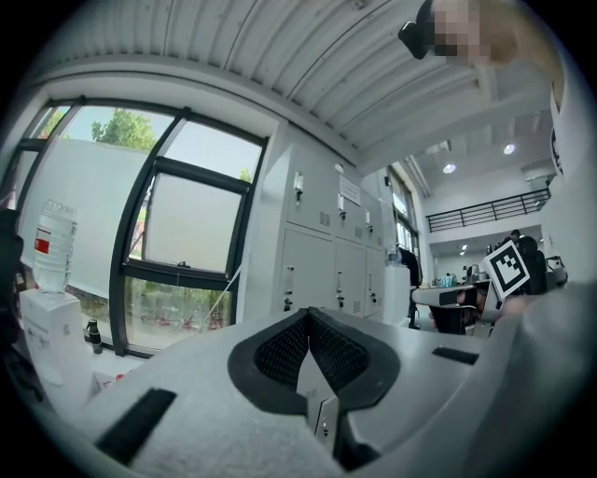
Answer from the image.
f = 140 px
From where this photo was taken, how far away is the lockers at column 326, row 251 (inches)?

That's 26.4 in.

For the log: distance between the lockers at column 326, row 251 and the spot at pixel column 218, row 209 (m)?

roughly 1.042 m

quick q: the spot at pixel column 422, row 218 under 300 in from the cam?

Yes.

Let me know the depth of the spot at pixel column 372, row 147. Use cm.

Roughly 163.2 cm.

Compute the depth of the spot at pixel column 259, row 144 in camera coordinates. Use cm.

136.7 cm or so.

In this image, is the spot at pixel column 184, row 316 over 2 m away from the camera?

No.

